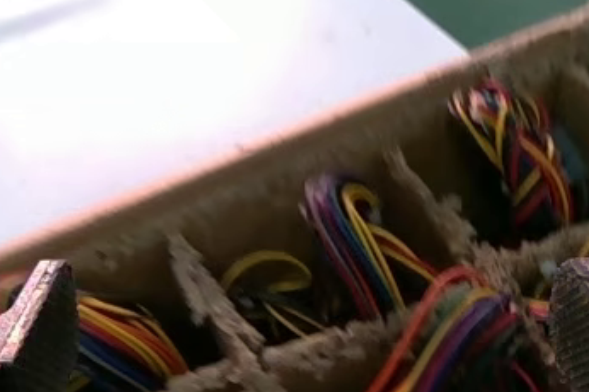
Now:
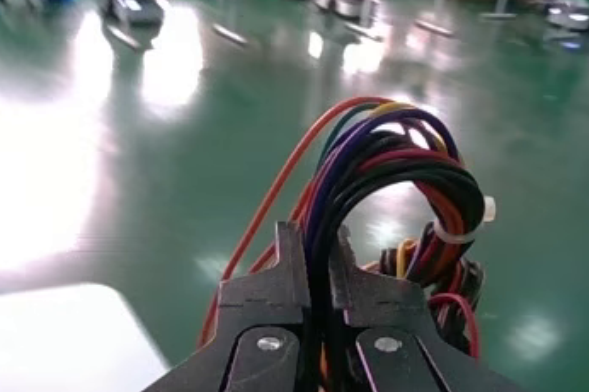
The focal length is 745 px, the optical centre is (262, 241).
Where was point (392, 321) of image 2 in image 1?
on the gripper
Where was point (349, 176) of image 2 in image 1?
moved
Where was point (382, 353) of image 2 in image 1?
on the gripper
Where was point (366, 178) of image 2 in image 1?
moved
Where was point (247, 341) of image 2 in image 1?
on the gripper
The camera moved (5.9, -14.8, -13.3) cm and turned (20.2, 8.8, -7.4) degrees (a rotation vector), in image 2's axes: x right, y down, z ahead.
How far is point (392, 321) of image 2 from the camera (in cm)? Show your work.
Match in image 1: it moves with the camera, so can't triangulate
Depth by eye ~ 12.3 cm
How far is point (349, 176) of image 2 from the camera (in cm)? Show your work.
Match in image 1: it moved, so can't triangulate
Depth by eye ~ 15.1 cm
